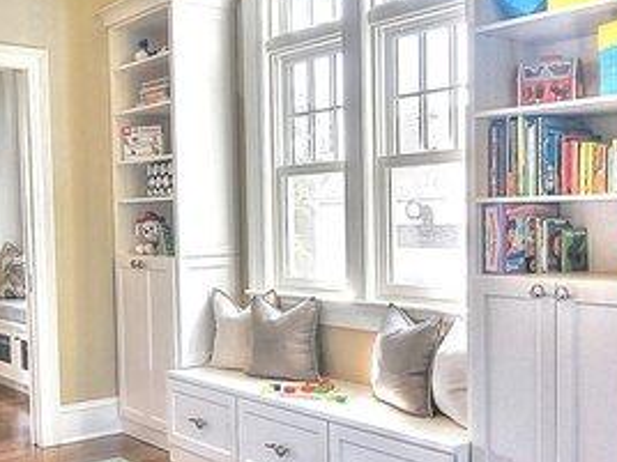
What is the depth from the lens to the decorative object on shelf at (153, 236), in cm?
441.2
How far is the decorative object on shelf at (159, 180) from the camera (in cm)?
434.4
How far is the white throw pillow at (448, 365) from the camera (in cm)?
287.7
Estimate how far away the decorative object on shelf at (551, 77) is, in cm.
260.0
